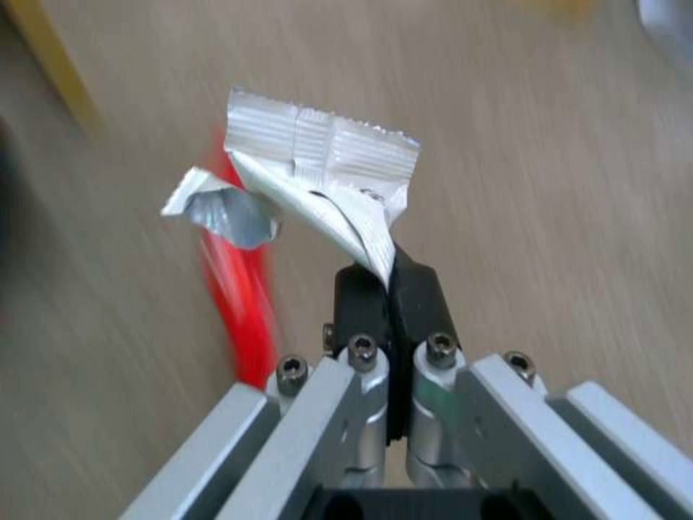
What depth does the camera see the red wrapper at column 242, row 302 at? Give it in millimetres. Estimated at 289 mm.
Given pixel column 433, row 143 and pixel column 366, row 282, return the one farther from the camera. Pixel column 433, row 143 lies farther out.
Tell me how far into the scene pixel column 215, row 138 sits, measured from the camera. Give it in millimetres. 442 mm from the camera.
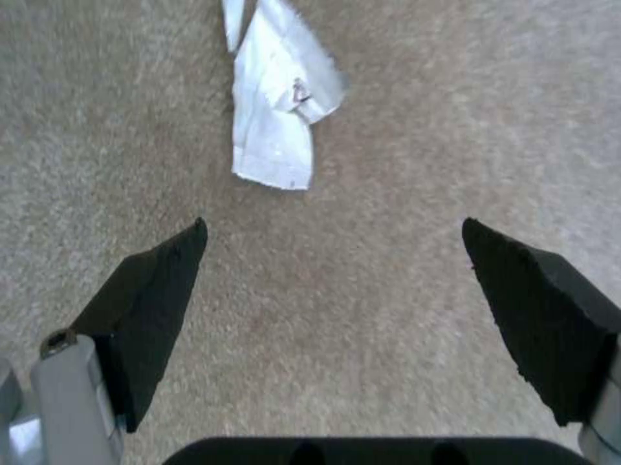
What depth does the camera see the paper scrap at column 279, row 130 at? Give it in millimetres. Estimated at 177 mm.
Given pixel column 190, row 77 and pixel column 108, row 348, return the one farther from the camera. Pixel column 190, row 77 lies farther out.
Tell me how far into the scene pixel column 94, row 356 sits, measured from the camera. Give it in millimetres. 67 mm from the camera.
